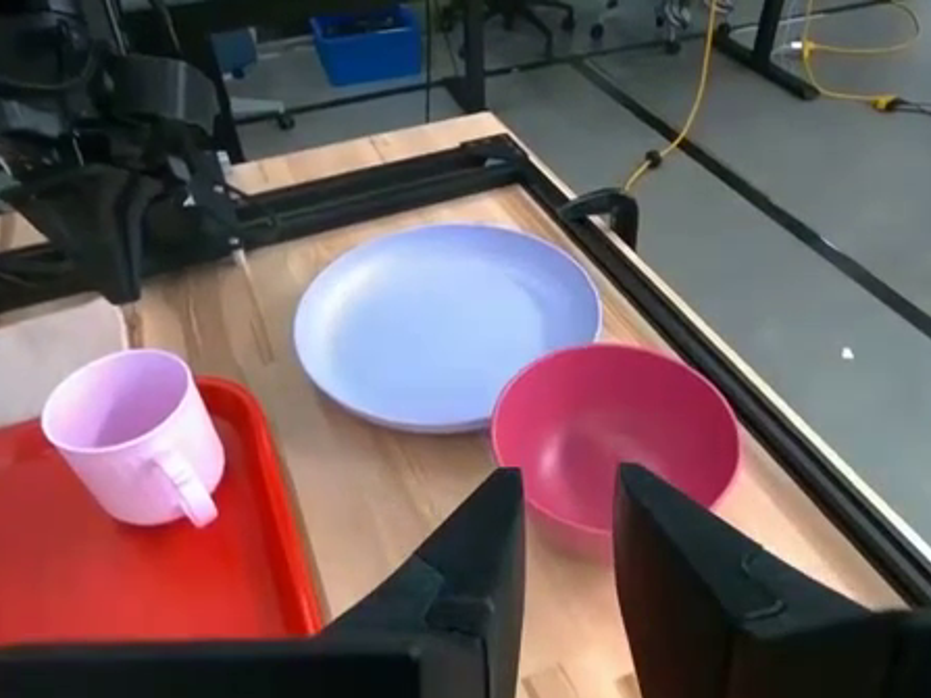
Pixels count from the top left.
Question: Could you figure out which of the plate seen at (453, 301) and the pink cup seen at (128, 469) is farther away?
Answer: plate

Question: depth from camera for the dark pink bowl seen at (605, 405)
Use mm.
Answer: 468

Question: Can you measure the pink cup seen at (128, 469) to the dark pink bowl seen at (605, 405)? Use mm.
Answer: 304

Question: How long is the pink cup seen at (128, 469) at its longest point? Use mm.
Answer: 115

